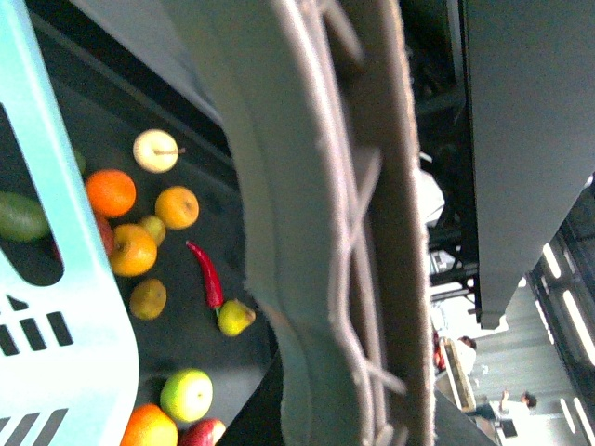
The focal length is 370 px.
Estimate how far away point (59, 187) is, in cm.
18.0
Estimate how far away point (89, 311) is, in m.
0.203
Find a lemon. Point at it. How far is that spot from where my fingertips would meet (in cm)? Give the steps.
Where the fingertips would meet: at (329, 305), depth ≈ 10.2 cm
Lemon: at (151, 229), depth ≈ 58.6 cm
Forward = object depth - fingertip depth = 58.6 - 10.2 = 48.4 cm
Right of the fingertips ≈ -24.0 cm
Down from the fingertips ≈ -1.9 cm
Total distance = sqrt(forward^2 + right^2 + down^2) = sqrt(48.4^2 + (-24.0)^2 + (-1.9)^2) = 54.1 cm
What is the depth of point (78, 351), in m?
0.211
